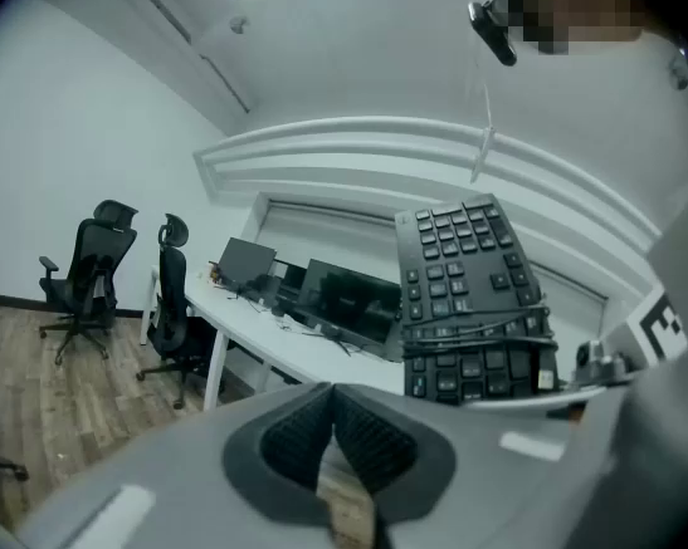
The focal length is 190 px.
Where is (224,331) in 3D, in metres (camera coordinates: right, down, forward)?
(-0.582, 0.272, 0.797)

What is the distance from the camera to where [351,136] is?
1.208 meters

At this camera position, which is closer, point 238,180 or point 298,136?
point 298,136

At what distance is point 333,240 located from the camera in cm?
170.9

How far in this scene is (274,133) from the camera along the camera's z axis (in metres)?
1.212

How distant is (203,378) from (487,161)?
8.354 ft

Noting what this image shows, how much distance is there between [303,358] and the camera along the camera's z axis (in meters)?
0.741

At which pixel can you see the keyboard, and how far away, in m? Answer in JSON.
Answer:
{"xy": [471, 288], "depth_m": 0.164}

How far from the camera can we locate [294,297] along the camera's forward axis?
1.746m

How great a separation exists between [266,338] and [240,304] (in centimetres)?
56.2

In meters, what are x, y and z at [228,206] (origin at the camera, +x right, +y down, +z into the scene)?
(-1.352, -0.829, 1.963)

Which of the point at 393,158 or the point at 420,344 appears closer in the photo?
the point at 420,344

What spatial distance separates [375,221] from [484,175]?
907 millimetres

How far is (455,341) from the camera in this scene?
0.146m

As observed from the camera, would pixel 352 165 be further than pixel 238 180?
No

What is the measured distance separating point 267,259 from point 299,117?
1.689m

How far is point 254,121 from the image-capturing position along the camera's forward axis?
2.016 metres

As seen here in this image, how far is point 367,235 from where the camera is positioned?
1.631m
